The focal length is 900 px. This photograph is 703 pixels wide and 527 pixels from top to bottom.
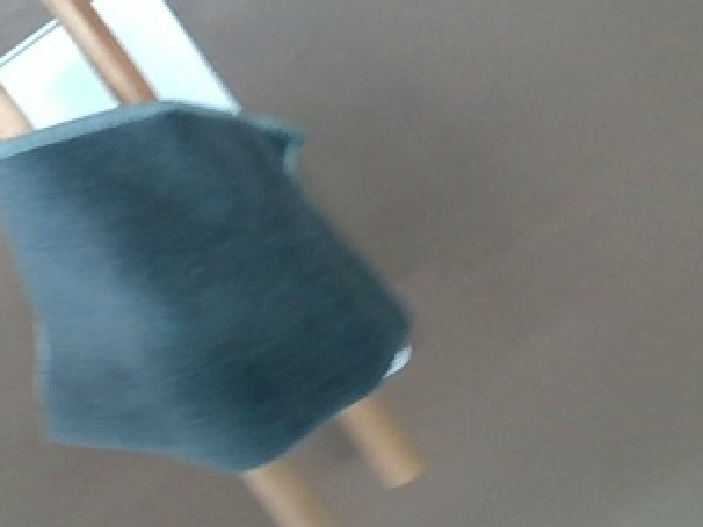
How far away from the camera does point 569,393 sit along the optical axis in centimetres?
50.1

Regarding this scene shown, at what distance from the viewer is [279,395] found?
12.82 inches

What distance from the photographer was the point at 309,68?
1.423 feet

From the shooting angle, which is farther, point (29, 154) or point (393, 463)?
point (393, 463)

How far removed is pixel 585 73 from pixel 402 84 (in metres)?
0.093

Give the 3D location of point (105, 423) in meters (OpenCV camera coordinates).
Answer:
(-0.091, 0.059, 0.326)

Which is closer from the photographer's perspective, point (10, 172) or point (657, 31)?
point (10, 172)

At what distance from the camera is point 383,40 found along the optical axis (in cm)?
43.8

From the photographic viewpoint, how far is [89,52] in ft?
1.031

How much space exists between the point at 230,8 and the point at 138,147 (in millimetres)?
135

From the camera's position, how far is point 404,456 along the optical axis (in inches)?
14.87

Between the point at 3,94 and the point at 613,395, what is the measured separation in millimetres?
360

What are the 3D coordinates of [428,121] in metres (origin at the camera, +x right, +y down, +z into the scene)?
(0.036, -0.070, 0.451)

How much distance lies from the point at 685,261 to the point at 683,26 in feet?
0.397

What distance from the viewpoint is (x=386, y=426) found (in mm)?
374

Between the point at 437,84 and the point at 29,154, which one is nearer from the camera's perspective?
the point at 29,154

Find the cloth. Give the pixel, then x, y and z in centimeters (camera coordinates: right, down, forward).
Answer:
(184,302), at (-5.9, 1.4, 31.0)

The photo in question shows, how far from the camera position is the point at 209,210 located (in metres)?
0.324
